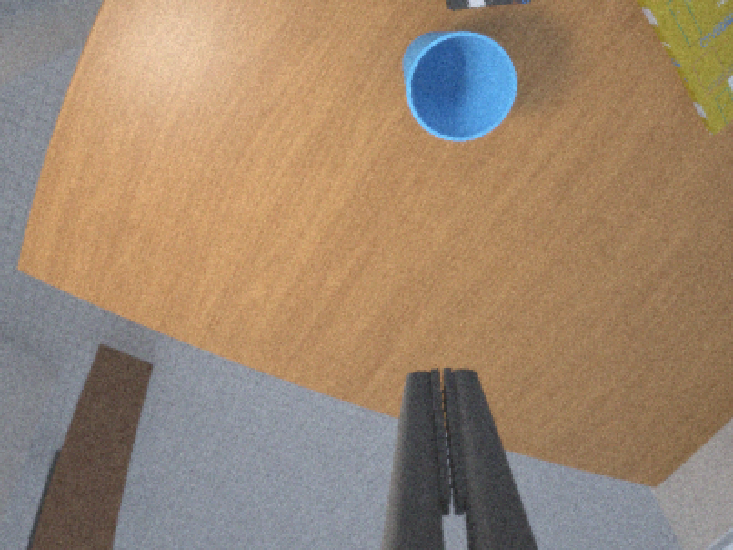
<question>Test item: indicate whether the cup at pixel 459,84 is located left or right of the gripper.
(A) right
(B) left</question>
<answer>(A)</answer>
<question>In which direction and by how much should the end effector translate sideways to align with the spot at pixel 553,170?
(A) right 158 mm
(B) left 158 mm</question>
<answer>(A)</answer>
<question>In the approach direction, what's the distance between the fingertips and the cup at pixel 459,84?
(A) 694 mm
(B) 374 mm</question>
<answer>(B)</answer>
<question>If the end effector travels 900 mm straight along where it's pointed, does it stop short of the spot at pixel 553,170?
(A) No
(B) Yes</question>
<answer>(A)</answer>
<question>What's the horizontal offset of the spot at pixel 457,272 from the tool tip in this view?
(A) right 61 mm
(B) left 61 mm</question>
<answer>(A)</answer>
